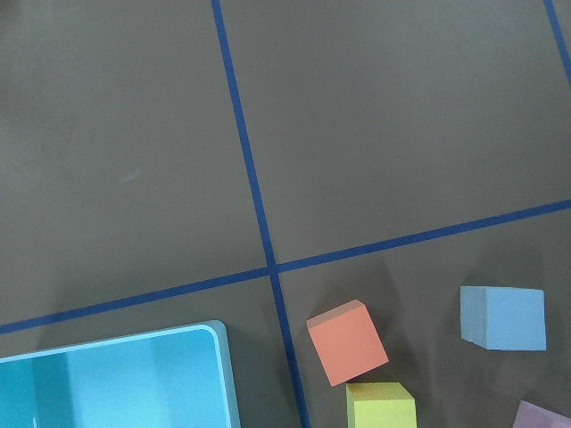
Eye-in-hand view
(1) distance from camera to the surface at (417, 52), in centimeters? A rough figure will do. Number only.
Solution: 50
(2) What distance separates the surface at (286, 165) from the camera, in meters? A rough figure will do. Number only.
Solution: 0.49
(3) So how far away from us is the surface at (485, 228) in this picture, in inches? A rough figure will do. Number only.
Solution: 19
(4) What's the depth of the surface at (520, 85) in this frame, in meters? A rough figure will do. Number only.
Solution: 0.50
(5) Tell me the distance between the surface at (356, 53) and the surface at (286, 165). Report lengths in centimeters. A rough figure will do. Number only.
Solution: 16
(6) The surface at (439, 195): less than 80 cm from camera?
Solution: Yep.
